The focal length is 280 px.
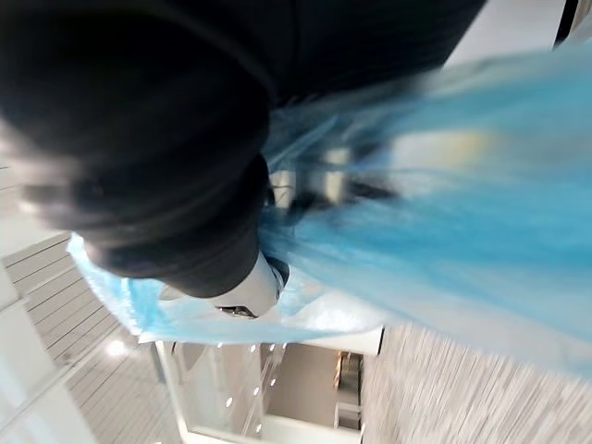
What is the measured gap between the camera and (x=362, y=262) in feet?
0.460

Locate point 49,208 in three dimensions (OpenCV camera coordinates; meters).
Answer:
(-0.051, -0.006, 0.060)

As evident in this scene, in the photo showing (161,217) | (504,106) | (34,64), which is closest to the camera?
(34,64)

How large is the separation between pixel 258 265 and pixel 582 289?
0.509ft

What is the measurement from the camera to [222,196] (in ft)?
0.223

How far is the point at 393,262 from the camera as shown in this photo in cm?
13.1

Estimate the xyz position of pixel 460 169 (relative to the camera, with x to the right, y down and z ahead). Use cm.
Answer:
(7.8, -2.9, 12.6)

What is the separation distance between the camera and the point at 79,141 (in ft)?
0.164

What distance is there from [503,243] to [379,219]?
2.29 inches

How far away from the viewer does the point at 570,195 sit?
0.388ft

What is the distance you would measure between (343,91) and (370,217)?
73mm

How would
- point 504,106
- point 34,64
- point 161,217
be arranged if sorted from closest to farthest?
1. point 34,64
2. point 161,217
3. point 504,106

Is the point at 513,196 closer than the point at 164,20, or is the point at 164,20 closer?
the point at 164,20

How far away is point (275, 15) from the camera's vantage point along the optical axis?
2.09 inches

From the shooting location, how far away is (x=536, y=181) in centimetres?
12.0

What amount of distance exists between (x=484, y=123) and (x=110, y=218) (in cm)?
14.5

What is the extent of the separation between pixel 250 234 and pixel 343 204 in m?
0.071

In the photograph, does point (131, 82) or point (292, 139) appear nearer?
point (131, 82)

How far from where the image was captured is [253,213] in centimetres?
8.0

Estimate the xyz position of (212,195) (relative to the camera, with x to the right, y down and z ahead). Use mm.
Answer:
(-18, -9, 65)

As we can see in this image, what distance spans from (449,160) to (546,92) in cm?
4.6

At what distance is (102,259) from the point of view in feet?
0.242
